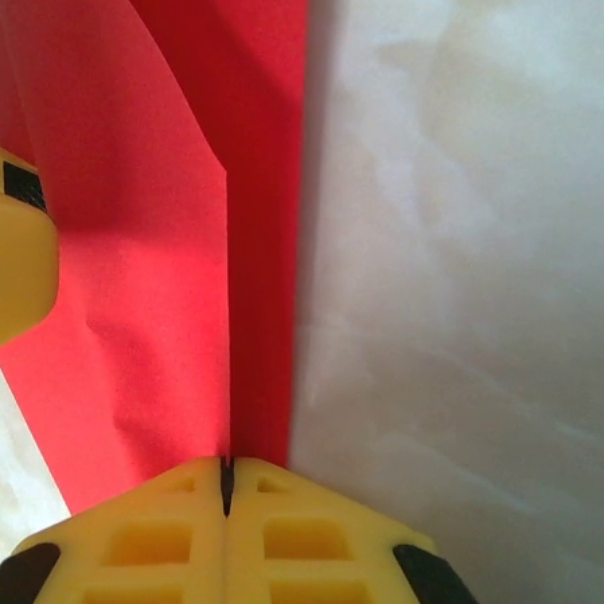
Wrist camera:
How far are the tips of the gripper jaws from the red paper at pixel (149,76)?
7.3 centimeters

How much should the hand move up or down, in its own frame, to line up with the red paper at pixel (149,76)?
6.6 centimeters up

